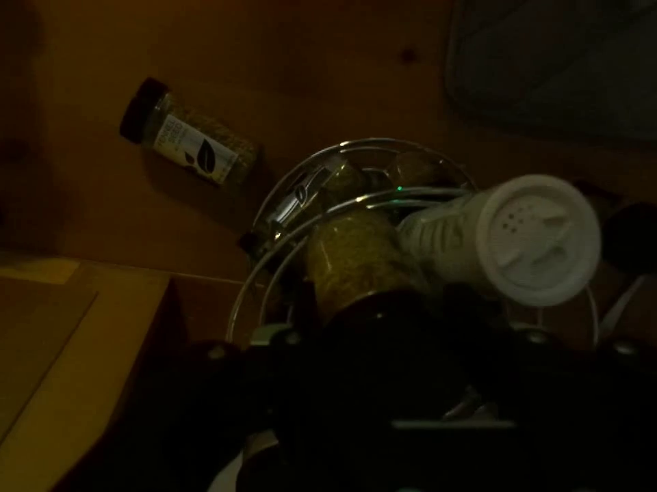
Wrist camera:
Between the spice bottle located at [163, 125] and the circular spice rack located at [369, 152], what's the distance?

About 5.8 inches apart.

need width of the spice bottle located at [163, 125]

I'd estimate 1.5 inches.

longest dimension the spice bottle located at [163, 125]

3.4 inches, roughly.

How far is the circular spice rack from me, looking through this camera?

Around 14.5 inches.

